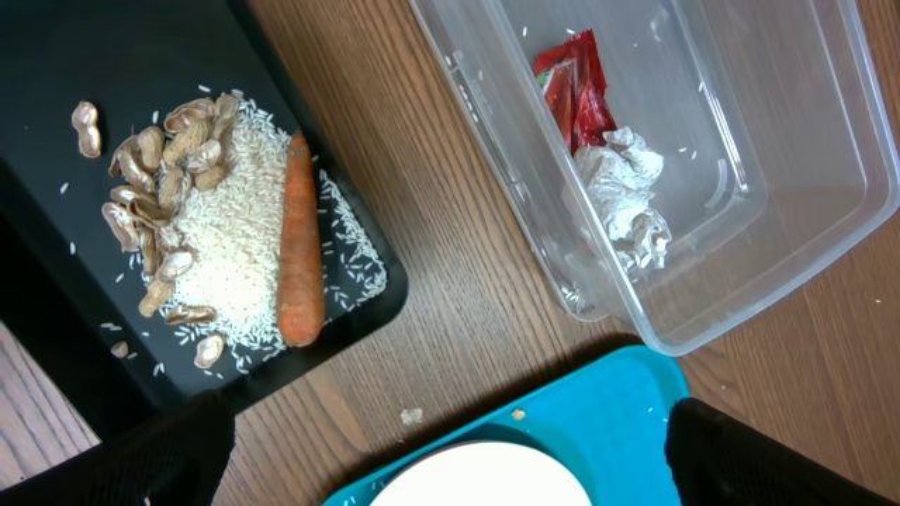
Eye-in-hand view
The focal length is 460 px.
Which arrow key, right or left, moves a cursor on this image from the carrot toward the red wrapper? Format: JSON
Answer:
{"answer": "right"}
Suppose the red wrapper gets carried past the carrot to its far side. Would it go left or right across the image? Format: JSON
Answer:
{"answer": "left"}
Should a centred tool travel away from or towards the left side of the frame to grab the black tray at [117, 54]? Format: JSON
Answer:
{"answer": "towards"}
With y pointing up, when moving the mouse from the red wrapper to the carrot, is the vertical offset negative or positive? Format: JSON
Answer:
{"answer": "negative"}
